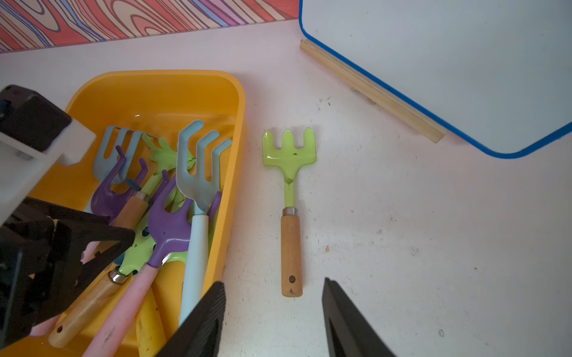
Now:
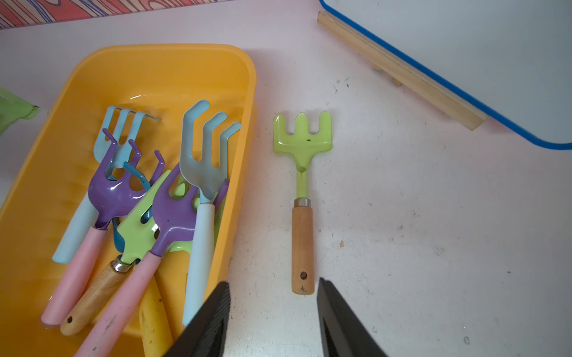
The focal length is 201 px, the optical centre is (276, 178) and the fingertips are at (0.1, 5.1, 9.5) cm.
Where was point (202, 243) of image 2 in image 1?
[197, 252]
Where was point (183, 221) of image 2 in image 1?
[178, 233]
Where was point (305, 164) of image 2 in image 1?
[292, 176]
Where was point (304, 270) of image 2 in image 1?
[293, 274]
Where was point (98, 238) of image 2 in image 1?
[97, 251]
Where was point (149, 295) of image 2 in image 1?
[146, 304]
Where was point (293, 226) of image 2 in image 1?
[282, 234]
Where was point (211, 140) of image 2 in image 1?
[204, 156]
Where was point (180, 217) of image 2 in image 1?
[176, 229]
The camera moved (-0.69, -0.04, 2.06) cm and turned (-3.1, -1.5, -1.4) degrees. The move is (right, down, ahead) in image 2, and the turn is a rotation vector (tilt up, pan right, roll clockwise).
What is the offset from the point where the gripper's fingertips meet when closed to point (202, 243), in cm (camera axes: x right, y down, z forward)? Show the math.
In image 1: (197, 252)
Lens distortion: small
Corrected for the turn = (197, 252) rotated by (3.1, 1.5, 1.4) degrees = (203, 237)
Disparity in y = 237 − 243 = -6 px, too small to triangulate
Depth by eye ≈ 20.4 cm
Right of the camera ≈ -7.6 cm
Down from the camera ≈ 6.2 cm
From the fingertips = (right, down, depth) − fingertips = (-7.6, 6.2, 20.4) − (0.1, 5.1, 9.5) = (-7.7, 1.1, 10.9) cm
Between the fingers? no
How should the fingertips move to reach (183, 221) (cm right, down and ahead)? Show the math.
In image 1: (178, 233)
Lens distortion: small
Corrected for the turn = (178, 233) rotated by (3.1, 1.5, 1.4) degrees = (184, 219)
Disparity in y = 219 − 221 = -2 px, too small to triangulate
Depth by eye ≈ 22.4 cm
Right of the camera ≈ -10.4 cm
Down from the camera ≈ 4.6 cm
From the fingertips = (right, down, depth) − fingertips = (-10.4, 4.6, 22.4) − (0.1, 5.1, 9.5) = (-10.5, -0.5, 12.9) cm
Between the fingers? no
